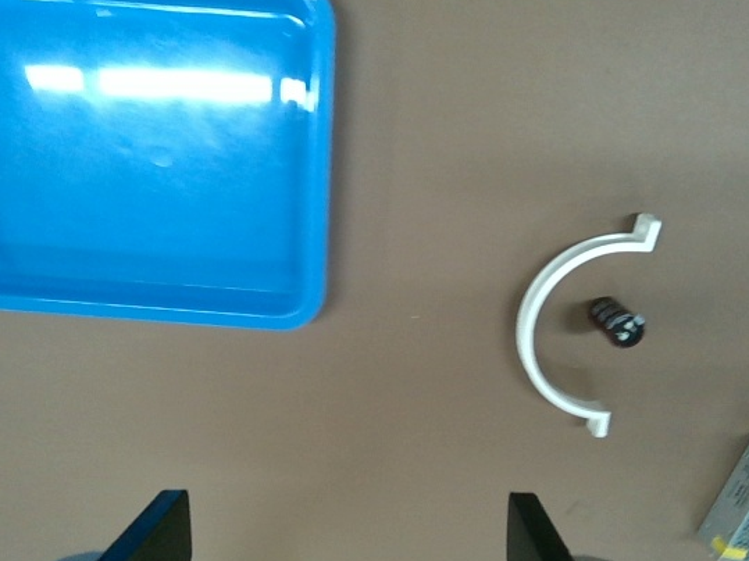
The picture puts the white C-shaped bracket at [648, 225] at a depth of 0.42 m.
Counting only the direction the gripper points, the capacitor at [620, 325] is ahead of the jaw tips by 0.26 m.
The remaining forward travel before the fingers are even with the blue tray at [132, 128] is 0.28 m.
The alignment correction needed for the white C-shaped bracket at [648, 225] in the end effector's frame is 0.22 m right and 0.11 m up.
In this image, the blue tray at [132, 128] sits on the gripper's left.
The in-plane displacement between the gripper axis and the capacitor at [620, 325] amounts to 0.20 m right and 0.03 m up.
